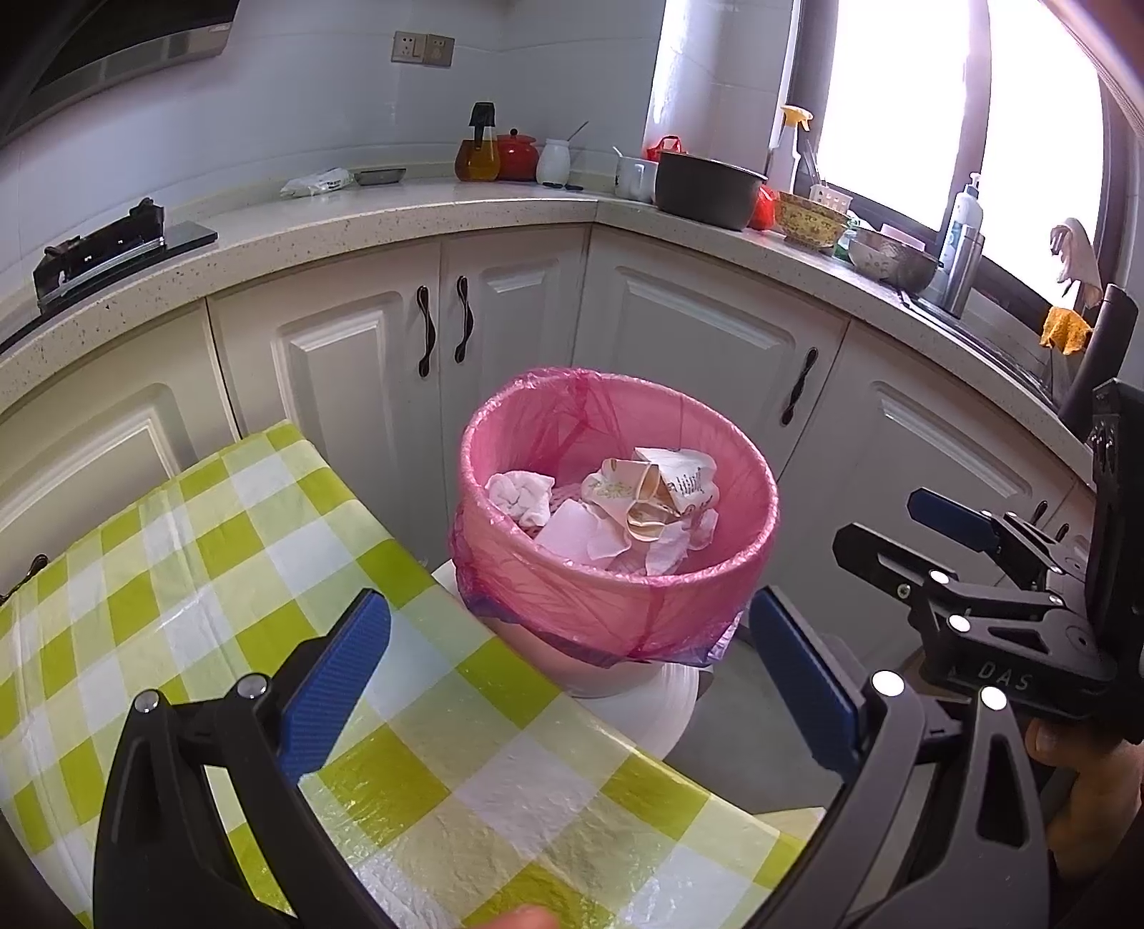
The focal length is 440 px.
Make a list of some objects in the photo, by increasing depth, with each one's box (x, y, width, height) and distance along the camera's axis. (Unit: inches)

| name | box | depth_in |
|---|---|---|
| crumpled white tissue | [535, 500, 97, 69] | 13.6 |
| crumpled white tissue | [644, 510, 74, 67] | 13.7 |
| crumpled white tissue | [485, 471, 70, 58] | 14.7 |
| pink trash bin | [450, 369, 329, 300] | 16.5 |
| black cooking pot | [655, 151, 111, 80] | 21.1 |
| metal bowl | [849, 229, 90, 67] | 23.1 |
| white ceramic jar | [536, 139, 35, 47] | 30.6 |
| red pot | [497, 129, 43, 53] | 31.5 |
| spray bottle | [766, 105, 47, 87] | 31.5 |

